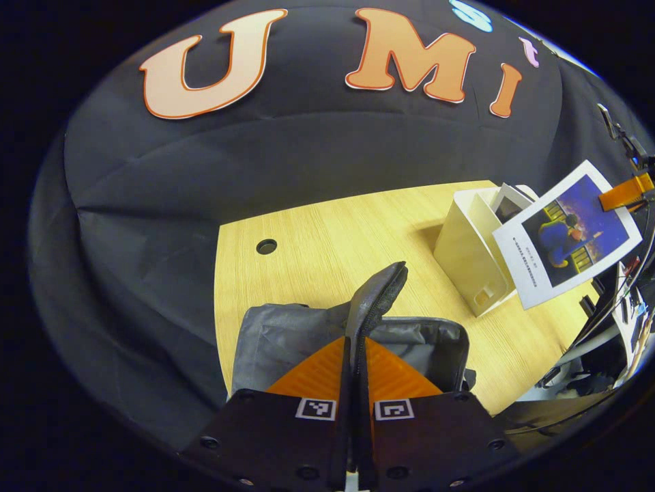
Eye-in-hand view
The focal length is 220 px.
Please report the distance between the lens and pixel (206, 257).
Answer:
I'd estimate 0.663 m.
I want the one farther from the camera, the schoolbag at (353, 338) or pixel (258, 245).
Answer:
Pixel (258, 245).
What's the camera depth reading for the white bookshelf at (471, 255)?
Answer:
Maybe 0.379 m.
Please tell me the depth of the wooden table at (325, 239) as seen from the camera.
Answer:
That's 0.581 m.
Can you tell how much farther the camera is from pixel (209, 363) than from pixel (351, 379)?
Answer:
That's about 0.667 m.
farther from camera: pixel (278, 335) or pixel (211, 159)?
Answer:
Pixel (211, 159) lies farther out.
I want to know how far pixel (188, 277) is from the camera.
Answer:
About 0.680 m.
